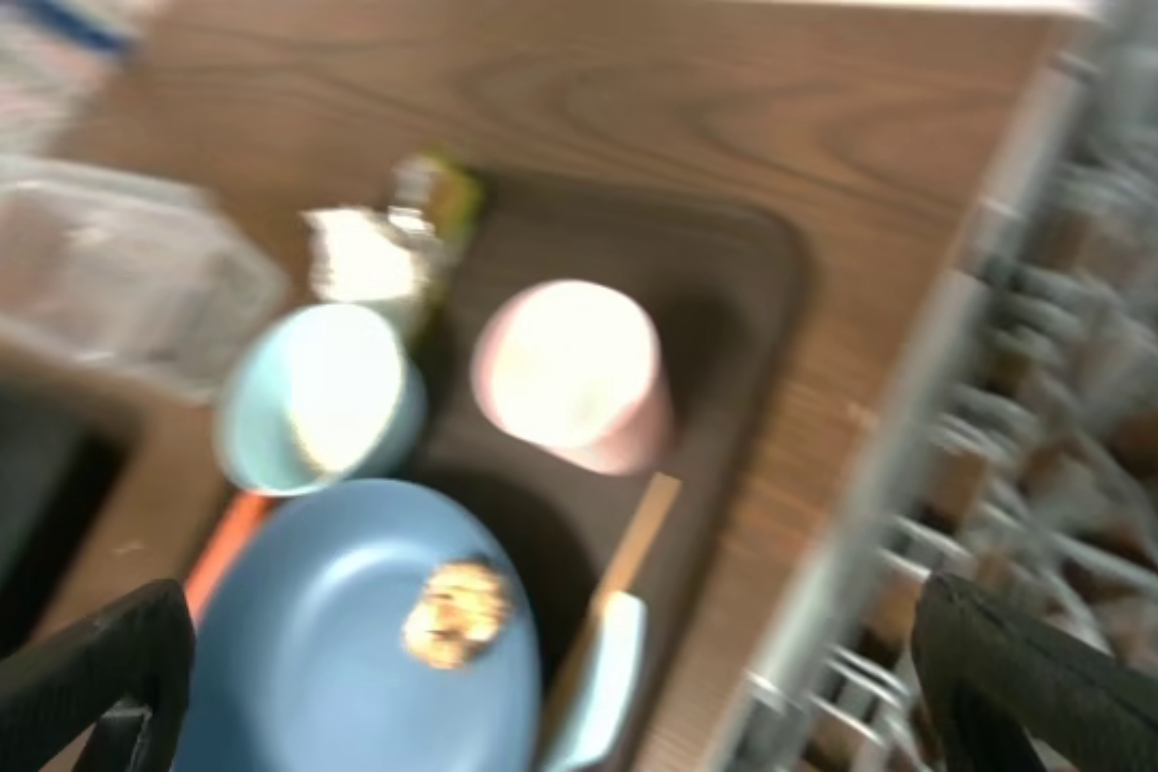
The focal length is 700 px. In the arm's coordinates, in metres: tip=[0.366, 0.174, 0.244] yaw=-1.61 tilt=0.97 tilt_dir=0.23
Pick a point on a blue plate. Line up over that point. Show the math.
Blue plate: pixel (316, 698)
Spot straight below the gripper: (735, 703)
Offset right in the image: about -0.235 m
Offset up in the image: about 0.011 m
Image right, in the arm's axes = (cos(yaw), sin(yaw)) = (cos(-1.61), sin(-1.61)) = (-0.039, -0.999)
Image up, in the arm's axes = (-sin(yaw), cos(yaw)) = (0.999, -0.039)
Move = offset right * image right + offset up * image up = -0.235 * (-0.039, -0.999) + 0.011 * (0.999, -0.039) = (0.020, 0.234) m
Target = tip + move = (0.366, 0.174) + (0.020, 0.234) = (0.386, 0.408) m
Distance to move = sqrt(0.020^2 + 0.234^2) = 0.235 m
Lined up to begin with (within 0.02 m)? 0.235 >= 0.02, so no
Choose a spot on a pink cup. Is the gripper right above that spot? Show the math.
Pink cup: pixel (569, 378)
Spot straight below the gripper: (735, 703)
Offset right in the image: about -0.070 m
Offset up in the image: about 0.148 m
Image right, in the arm's axes = (cos(yaw), sin(yaw)) = (cos(-1.61), sin(-1.61)) = (-0.039, -0.999)
Image up, in the arm's axes = (-sin(yaw), cos(yaw)) = (0.999, -0.039)
Move = offset right * image right + offset up * image up = -0.070 * (-0.039, -0.999) + 0.148 * (0.999, -0.039) = (0.151, 0.064) m
Target = tip + move = (0.366, 0.174) + (0.151, 0.064) = (0.517, 0.238) m
Distance to move = sqrt(0.151^2 + 0.064^2) = 0.164 m
Lined up (within 0.02 m)? 0.164 >= 0.02, so no
